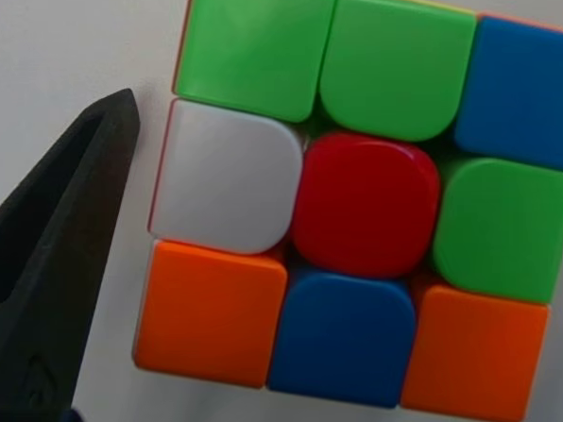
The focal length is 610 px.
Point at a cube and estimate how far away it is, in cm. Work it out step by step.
Location: (367, 187)
Opposite edges: (297, 192), (435, 221)
Size in the image = sqrt((435 - 297)^2 + (221 - 192)^2) = 141 px
Real size: about 1.9 cm
Depth = focal length * real size / size in the image = 610 * 1.9 / 141 = 8.2 cm
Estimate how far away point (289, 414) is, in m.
0.144
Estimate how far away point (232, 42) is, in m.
0.079
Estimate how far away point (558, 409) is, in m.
0.147
